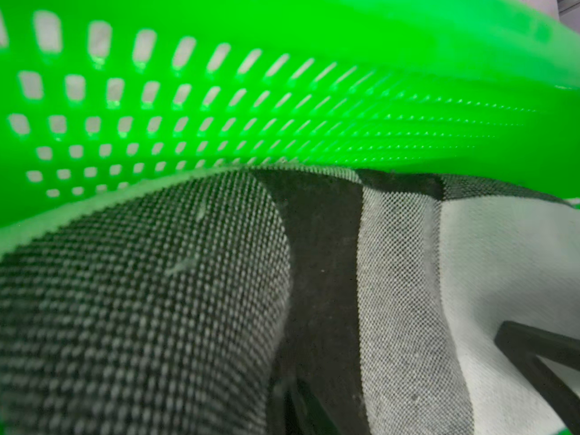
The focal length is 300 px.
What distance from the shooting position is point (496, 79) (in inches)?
4.78

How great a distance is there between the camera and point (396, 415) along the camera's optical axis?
0.493ft

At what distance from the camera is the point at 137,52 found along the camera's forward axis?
0.187ft

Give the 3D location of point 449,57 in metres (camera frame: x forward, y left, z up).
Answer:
(0.097, -0.044, 0.043)

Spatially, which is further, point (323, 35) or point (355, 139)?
point (355, 139)

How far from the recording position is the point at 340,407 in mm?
124

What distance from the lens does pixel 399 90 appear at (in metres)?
0.113

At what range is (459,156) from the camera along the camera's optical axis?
19.6 centimetres

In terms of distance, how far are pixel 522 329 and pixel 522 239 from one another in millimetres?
47

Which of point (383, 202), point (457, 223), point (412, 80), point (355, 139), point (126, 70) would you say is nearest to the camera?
point (126, 70)

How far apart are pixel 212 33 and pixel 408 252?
0.460 feet

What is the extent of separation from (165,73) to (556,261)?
24.1 centimetres

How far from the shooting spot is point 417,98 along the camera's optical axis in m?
0.123

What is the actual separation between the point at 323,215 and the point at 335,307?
0.036m

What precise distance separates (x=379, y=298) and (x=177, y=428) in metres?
0.111

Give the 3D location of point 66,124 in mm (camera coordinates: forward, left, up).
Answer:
(63, 52, 21)

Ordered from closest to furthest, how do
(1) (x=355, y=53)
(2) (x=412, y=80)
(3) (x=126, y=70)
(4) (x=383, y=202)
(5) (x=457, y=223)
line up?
(3) (x=126, y=70)
(1) (x=355, y=53)
(2) (x=412, y=80)
(4) (x=383, y=202)
(5) (x=457, y=223)

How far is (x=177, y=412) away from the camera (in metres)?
0.061

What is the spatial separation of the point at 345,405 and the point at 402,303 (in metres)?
0.057

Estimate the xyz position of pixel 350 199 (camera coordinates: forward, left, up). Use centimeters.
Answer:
(14.2, -2.6, 0.7)

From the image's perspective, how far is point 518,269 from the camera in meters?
0.207

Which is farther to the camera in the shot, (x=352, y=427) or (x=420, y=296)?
(x=420, y=296)

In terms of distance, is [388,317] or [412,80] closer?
[412,80]
